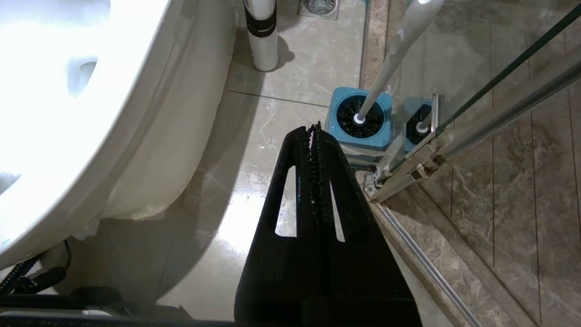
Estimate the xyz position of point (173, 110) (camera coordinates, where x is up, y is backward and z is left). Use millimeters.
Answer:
(89, -553, 197)

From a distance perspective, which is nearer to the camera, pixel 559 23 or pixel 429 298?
pixel 559 23

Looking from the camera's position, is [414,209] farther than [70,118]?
Yes

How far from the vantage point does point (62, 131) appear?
0.948 ft

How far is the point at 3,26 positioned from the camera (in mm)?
441

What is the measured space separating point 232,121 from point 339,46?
0.309 m

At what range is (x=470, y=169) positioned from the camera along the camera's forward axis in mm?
696

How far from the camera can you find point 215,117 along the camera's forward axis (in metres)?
0.729

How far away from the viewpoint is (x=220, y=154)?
2.314ft

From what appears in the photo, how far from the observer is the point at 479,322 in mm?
567

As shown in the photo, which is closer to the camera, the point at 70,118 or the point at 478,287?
the point at 70,118

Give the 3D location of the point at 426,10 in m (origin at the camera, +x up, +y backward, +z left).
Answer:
(0.139, -0.303, -0.123)

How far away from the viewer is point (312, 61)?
0.775 metres

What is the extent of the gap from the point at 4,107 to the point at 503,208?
0.865 meters

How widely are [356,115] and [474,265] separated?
352 mm

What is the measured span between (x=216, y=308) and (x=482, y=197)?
1.834ft

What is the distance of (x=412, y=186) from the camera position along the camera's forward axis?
660 mm

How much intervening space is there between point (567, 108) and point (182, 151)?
82.4 centimetres

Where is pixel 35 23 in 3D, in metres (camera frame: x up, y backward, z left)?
(0.203, -0.459, 0.369)

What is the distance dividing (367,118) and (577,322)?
1.720 ft

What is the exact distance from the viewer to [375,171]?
62.7 cm

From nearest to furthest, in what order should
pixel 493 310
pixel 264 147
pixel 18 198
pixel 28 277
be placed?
pixel 18 198 → pixel 28 277 → pixel 493 310 → pixel 264 147

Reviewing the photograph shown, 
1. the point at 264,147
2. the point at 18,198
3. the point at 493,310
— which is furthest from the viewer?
the point at 264,147
